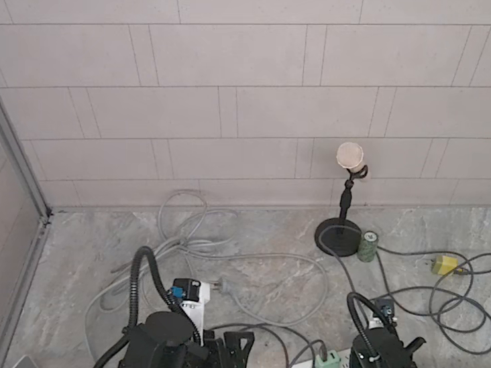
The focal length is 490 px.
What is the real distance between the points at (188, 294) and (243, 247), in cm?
49.4
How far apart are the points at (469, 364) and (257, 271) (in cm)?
46.6
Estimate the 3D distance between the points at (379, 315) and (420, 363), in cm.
25.1
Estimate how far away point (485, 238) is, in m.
1.160
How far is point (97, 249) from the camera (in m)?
1.124
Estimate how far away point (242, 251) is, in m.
1.131
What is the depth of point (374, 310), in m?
0.774
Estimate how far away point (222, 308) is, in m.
1.029
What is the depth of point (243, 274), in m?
1.086
